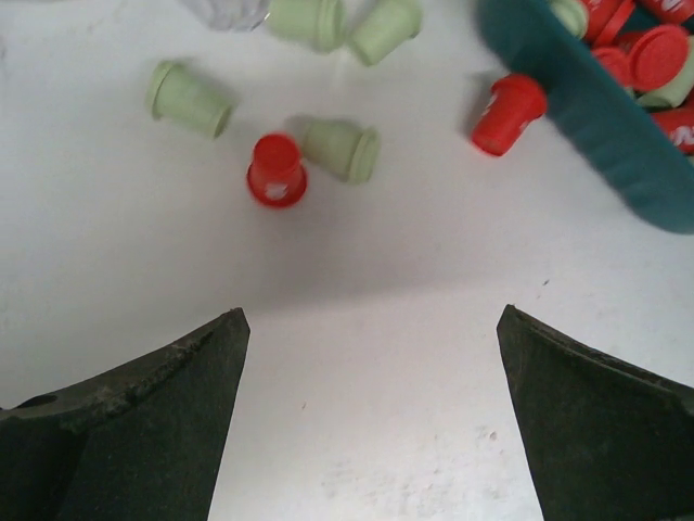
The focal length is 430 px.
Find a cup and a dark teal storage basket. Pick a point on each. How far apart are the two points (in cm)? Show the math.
Cup: pixel (179, 98), depth: about 23.9 cm
Dark teal storage basket: pixel (605, 125), depth: about 24.3 cm
Gap in the image plane: about 24.5 cm
Depth gap = 24.3 - 23.9 = 0.4 cm
Total distance = sqrt(gap in the image plane^2 + depth gap^2) = sqrt(24.5^2 + 0.4^2) = 24.5 cm
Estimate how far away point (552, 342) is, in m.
0.10
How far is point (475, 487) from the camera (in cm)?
24.0
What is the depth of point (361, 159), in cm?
23.9
